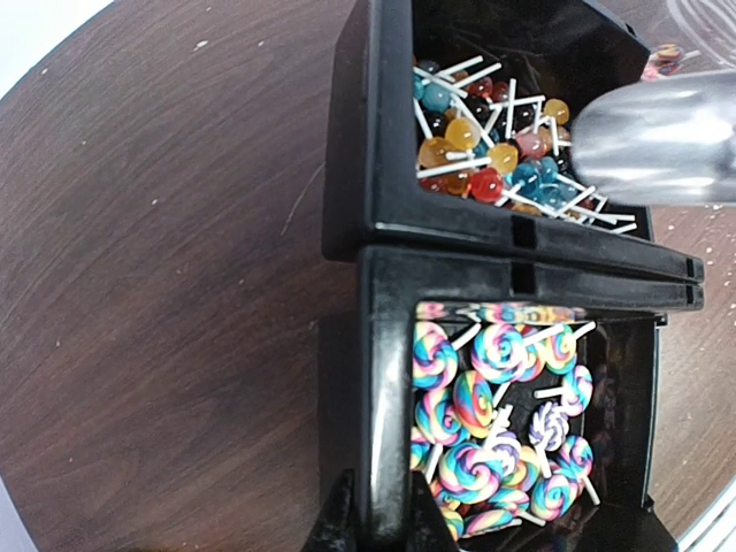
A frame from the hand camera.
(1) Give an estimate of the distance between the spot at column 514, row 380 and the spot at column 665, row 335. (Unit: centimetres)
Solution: I'd say 13.9 cm.
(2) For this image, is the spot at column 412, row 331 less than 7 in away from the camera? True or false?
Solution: true
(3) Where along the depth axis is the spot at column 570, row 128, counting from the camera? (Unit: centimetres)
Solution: It's 18.2 cm away.
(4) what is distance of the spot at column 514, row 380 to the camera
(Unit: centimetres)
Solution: It's roughly 16.1 cm from the lens.
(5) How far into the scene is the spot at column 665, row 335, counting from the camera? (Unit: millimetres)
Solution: Close to 208 mm.
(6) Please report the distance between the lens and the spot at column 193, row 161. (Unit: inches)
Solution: Close to 9.2 in.
